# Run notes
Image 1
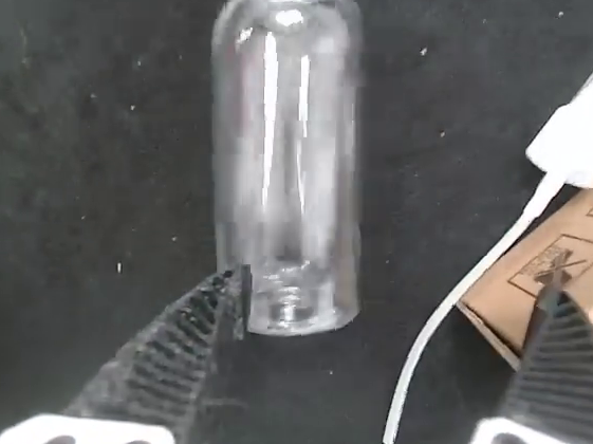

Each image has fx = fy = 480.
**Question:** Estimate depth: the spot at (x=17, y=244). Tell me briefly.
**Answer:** About 16.2 cm from the camera.

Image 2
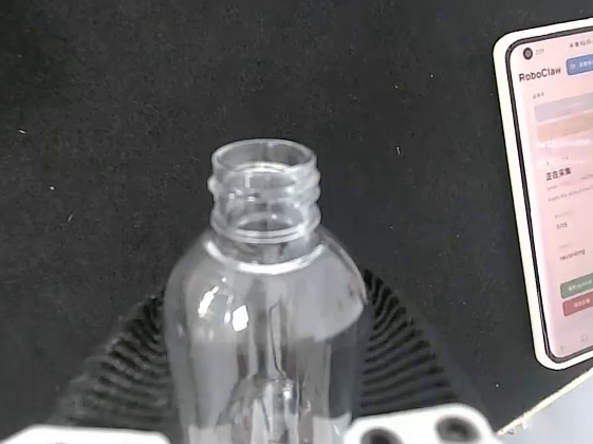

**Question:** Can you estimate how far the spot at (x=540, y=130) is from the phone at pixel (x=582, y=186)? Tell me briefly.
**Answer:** It comes to 3.7 cm.

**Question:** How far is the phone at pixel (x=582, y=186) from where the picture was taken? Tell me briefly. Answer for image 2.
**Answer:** The depth is 23.3 cm.

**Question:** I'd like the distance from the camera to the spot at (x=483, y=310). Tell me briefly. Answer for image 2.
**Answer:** About 23.1 cm.

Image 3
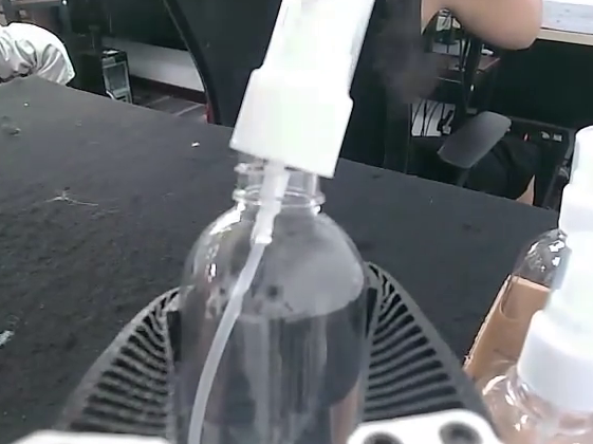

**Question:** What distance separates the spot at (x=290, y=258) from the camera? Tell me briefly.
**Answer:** Maybe 10.5 cm.

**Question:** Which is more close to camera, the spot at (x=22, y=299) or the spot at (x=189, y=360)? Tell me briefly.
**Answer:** Should be the spot at (x=189, y=360).

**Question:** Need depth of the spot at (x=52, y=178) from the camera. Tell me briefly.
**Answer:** About 43.3 cm.

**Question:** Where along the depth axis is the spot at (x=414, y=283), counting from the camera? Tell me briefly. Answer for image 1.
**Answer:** Close to 16.5 cm.

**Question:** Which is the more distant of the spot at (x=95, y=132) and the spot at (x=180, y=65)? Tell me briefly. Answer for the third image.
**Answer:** The spot at (x=180, y=65) sits farther back.

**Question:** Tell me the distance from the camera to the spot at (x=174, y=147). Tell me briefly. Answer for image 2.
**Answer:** 18.3 cm or so.

